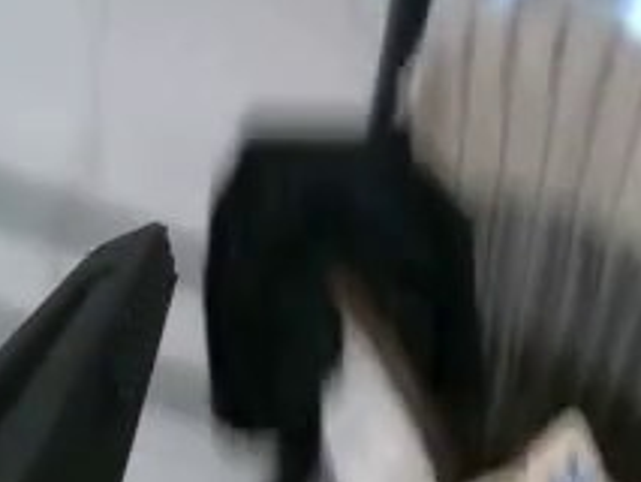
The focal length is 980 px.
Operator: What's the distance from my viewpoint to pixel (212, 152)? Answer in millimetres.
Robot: 1133 millimetres
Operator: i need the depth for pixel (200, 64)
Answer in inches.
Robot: 47.4 inches
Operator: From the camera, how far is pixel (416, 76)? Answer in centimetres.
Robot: 61.0 centimetres
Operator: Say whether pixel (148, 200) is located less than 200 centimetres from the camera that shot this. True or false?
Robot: true
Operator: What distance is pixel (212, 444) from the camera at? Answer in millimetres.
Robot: 917 millimetres
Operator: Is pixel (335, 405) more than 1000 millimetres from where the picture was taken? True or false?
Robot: false
